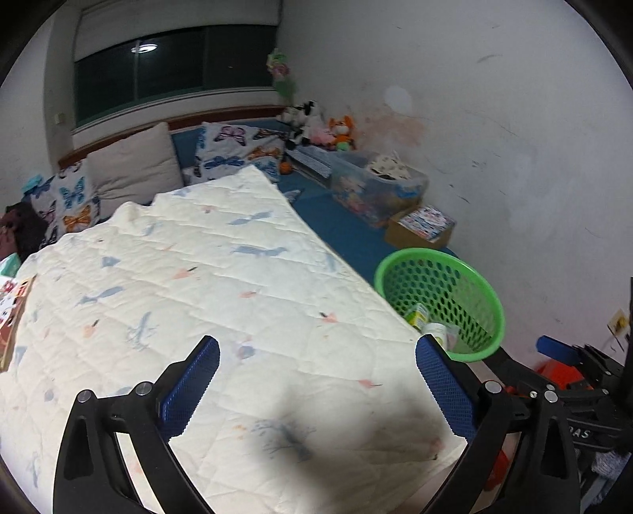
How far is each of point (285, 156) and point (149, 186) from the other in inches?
36.91

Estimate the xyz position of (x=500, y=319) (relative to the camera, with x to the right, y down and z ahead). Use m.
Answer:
(0.340, 0.093, 0.349)

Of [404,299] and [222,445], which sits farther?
[404,299]

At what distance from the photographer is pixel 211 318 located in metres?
0.277

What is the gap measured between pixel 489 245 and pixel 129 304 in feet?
3.764

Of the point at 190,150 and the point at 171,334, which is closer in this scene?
the point at 171,334

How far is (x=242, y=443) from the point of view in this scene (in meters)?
0.172

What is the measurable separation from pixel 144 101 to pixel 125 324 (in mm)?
2380

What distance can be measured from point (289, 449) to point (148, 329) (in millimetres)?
221

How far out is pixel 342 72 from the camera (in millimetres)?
1181

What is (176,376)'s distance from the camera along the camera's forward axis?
72 mm

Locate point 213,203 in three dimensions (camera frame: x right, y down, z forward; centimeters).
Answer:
(-22.9, -14.6, 49.5)

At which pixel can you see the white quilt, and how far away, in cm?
(206, 285), 31.8 cm

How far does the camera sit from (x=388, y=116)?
3.481 feet

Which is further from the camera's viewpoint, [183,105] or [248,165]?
[183,105]

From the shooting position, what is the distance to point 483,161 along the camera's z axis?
0.737m

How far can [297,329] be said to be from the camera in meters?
0.279

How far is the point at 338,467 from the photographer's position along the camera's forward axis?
0.162m
